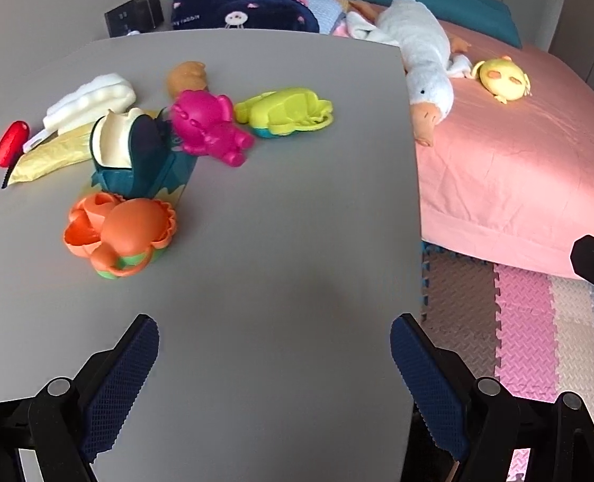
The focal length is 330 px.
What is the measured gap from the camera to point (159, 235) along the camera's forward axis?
15.0cm

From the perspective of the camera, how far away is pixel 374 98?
0.271m

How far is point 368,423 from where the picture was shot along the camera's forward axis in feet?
0.409

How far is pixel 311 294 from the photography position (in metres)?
0.160

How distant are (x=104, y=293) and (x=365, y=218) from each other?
0.505 feet

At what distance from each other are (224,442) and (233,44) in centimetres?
39.2

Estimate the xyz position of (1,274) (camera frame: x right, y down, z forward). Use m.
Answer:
(-0.197, 0.023, 0.152)

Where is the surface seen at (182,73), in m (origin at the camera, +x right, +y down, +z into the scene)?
(-0.094, -0.142, 0.238)

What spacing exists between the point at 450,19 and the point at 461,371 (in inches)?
78.71

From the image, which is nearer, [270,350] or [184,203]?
[270,350]

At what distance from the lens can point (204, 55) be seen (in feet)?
1.044

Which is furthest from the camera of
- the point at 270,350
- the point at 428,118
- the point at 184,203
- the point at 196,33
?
the point at 428,118

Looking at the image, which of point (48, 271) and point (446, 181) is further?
point (446, 181)

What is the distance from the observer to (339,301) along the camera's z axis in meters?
0.159

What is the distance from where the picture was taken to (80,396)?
0.062 meters

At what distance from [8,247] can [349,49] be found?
39.3 cm

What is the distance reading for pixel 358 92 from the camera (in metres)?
0.275
